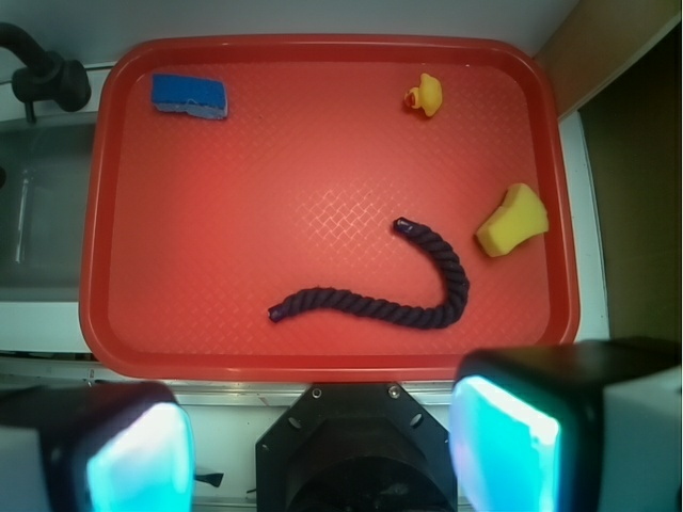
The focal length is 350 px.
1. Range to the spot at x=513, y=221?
290 mm.
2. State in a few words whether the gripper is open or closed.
It is open.
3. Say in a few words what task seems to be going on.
Picking up objects from a tray.
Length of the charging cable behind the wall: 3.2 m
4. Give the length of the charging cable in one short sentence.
The charging cable is 3.2 m long.
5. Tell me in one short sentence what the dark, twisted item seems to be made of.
It seems to be made of twisted fibre rope.
